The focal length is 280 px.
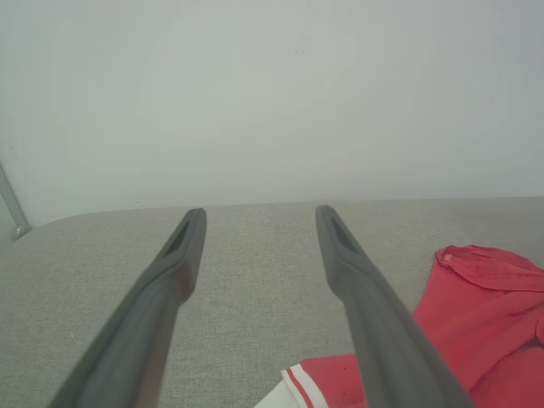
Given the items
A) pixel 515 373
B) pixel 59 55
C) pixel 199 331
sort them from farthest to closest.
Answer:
pixel 59 55 → pixel 199 331 → pixel 515 373

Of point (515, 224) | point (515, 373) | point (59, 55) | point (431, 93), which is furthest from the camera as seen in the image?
point (431, 93)

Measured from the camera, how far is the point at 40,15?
466 mm

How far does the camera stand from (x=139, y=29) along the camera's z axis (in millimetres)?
491

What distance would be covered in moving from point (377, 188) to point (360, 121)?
6.92 inches

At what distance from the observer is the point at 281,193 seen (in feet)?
2.182

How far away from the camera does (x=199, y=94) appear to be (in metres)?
0.551

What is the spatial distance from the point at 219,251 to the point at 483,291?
0.987ft

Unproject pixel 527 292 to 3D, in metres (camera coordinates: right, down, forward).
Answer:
(0.251, 0.088, 0.264)

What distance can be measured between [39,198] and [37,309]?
0.468 metres

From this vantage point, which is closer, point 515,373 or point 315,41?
point 515,373

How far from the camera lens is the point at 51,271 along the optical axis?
340mm

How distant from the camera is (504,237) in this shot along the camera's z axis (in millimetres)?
391

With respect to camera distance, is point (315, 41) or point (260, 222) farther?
point (315, 41)

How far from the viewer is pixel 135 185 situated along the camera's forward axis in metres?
0.632

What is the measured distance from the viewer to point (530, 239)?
15.11 inches

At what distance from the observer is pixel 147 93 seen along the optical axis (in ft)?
1.782

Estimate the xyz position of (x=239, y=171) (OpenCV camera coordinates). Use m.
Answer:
(-0.074, -0.073, 0.633)

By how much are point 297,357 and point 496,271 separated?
23.2 centimetres

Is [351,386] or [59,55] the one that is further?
[59,55]

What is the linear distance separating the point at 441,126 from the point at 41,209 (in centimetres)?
94.9

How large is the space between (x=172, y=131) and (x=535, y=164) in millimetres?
899

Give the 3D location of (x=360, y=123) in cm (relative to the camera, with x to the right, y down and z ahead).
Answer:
(19.1, -17.6, 60.1)
